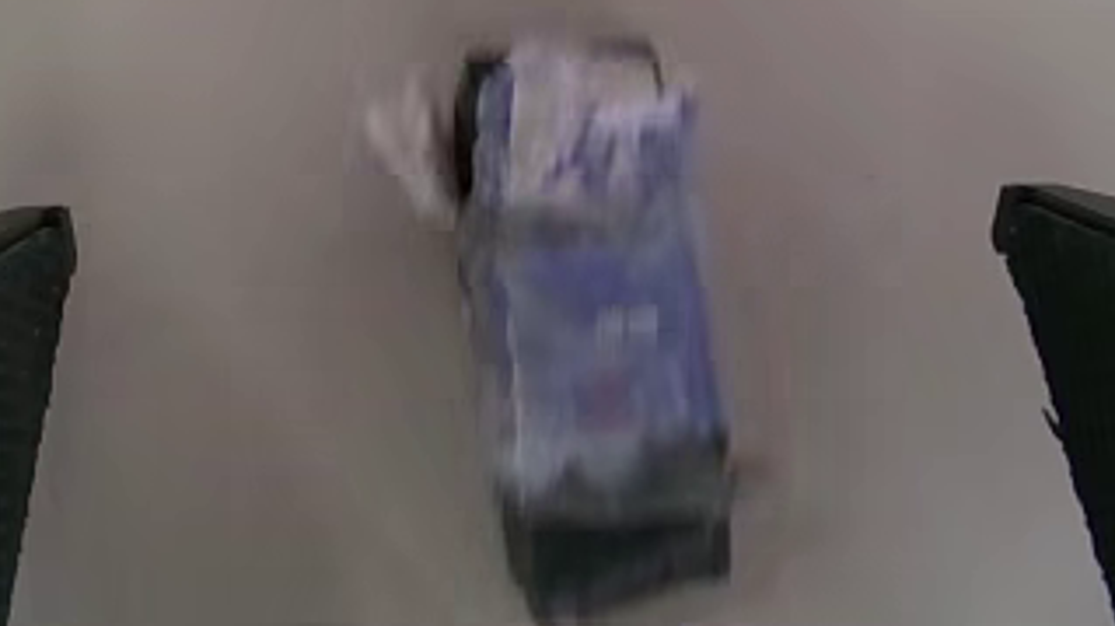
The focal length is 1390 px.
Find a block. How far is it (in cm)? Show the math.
Location: (585, 326)
Opposite edges: (507, 46), (683, 585)
Size in the image = √((683 − 507)² + (585 − 46)²) = 567 px
Physical size ≈ 4.5 cm
Distance = focal length × physical size ÷ size in the image = 1390 × 4.5 ÷ 567 = 11.0 cm
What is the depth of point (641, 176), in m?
0.110
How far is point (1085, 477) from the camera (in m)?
0.092
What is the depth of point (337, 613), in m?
0.107
